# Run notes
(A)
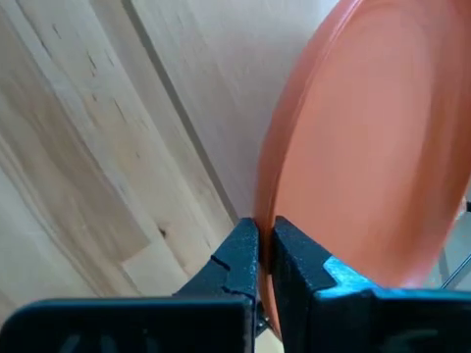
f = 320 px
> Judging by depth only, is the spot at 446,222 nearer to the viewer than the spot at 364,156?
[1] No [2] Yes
[1]
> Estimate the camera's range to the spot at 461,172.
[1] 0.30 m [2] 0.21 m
[2]
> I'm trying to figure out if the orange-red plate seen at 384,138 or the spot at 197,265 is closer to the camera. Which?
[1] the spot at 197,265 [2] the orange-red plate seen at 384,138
[2]
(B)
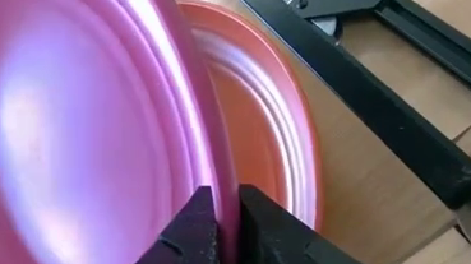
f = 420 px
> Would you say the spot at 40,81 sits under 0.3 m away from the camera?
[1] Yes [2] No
[1]
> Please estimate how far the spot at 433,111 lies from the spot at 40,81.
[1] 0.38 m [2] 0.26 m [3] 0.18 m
[2]
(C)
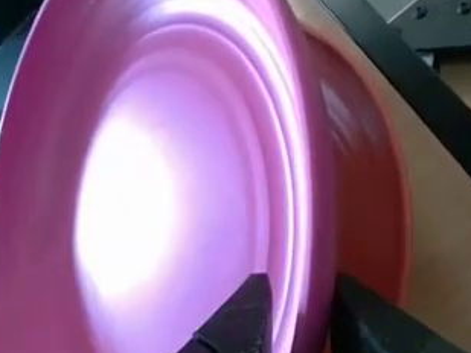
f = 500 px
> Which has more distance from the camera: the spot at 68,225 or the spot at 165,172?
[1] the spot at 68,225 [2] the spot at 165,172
[1]
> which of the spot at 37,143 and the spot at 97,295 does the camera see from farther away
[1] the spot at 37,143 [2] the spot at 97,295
[1]
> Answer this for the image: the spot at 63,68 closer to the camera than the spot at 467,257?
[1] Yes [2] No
[2]
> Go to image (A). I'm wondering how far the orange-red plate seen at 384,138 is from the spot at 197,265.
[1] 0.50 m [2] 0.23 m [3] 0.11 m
[2]
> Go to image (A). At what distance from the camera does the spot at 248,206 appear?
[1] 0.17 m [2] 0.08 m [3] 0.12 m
[1]
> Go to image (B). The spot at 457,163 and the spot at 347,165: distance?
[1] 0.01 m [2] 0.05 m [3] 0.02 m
[2]
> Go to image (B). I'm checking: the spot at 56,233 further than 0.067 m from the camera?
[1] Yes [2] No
[1]
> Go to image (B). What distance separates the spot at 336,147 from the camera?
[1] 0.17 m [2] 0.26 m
[1]
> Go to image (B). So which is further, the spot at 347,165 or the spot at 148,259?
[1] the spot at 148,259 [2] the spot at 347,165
[2]
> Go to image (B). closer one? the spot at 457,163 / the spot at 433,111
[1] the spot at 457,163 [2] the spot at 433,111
[1]
